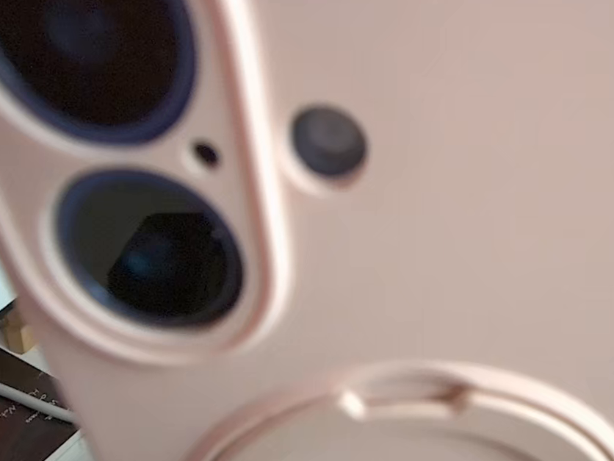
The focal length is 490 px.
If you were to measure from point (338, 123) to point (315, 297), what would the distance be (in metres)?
0.016

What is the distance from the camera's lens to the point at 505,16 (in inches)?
1.45

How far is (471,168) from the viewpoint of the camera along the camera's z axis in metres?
0.040

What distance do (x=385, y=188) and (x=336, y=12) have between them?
0.014m

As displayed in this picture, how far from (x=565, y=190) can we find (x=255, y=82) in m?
0.027

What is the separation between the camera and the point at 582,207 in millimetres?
39

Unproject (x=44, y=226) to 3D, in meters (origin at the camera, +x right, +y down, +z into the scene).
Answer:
(-0.023, 0.000, 0.051)

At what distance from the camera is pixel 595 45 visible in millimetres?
36

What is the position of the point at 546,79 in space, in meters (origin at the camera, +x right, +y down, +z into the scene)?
(0.020, -0.012, 0.037)

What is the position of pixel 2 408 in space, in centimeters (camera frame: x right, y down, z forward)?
(-22.6, 12.9, 44.4)

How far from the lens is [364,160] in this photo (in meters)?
0.043

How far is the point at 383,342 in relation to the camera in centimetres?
4.8

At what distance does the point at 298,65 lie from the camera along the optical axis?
41 mm

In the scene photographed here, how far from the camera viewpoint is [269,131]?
0.044 m

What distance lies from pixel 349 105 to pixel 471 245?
1.6 cm

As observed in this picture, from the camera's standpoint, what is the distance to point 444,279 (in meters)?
0.044
